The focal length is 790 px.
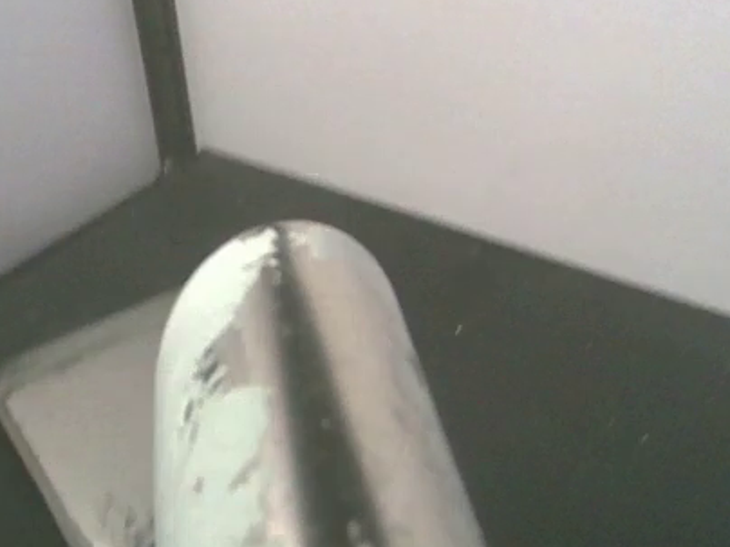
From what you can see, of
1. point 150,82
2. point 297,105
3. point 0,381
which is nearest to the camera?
point 0,381

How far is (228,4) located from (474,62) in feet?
0.774

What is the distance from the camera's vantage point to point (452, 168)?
25.14 inches

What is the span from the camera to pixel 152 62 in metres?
0.739

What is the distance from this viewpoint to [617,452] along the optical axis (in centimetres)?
45.9

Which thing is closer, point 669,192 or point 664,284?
point 669,192

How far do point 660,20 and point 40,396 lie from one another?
454 millimetres

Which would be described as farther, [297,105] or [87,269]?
[297,105]

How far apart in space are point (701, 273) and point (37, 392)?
1.507ft

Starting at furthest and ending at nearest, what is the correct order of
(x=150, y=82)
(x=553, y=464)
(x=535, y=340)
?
(x=150, y=82)
(x=535, y=340)
(x=553, y=464)

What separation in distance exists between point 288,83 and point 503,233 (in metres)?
0.228

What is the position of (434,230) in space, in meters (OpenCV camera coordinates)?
(0.054, -0.035, 0.646)

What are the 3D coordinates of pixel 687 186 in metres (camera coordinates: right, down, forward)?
(0.212, -0.058, 0.544)

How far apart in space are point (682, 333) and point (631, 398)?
7.7 cm

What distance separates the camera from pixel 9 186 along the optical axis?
2.158ft

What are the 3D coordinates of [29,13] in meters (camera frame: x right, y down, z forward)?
(-0.278, -0.217, 0.619)

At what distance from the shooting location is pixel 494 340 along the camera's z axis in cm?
53.7

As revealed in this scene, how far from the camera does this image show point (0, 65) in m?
0.611

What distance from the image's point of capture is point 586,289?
0.582m

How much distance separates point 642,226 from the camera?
57.6 centimetres

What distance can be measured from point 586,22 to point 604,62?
0.029 m

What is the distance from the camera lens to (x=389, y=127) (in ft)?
2.132

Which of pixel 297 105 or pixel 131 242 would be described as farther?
pixel 297 105
